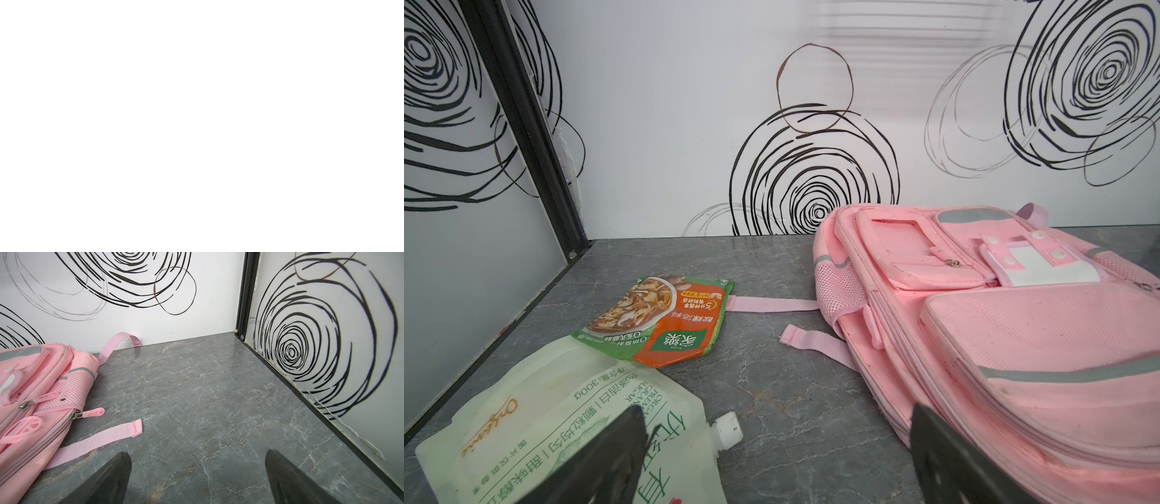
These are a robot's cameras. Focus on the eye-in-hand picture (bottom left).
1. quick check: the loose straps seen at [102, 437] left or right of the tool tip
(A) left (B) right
(A)
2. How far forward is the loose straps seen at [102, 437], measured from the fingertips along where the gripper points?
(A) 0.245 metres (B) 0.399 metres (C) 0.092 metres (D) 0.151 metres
(C)
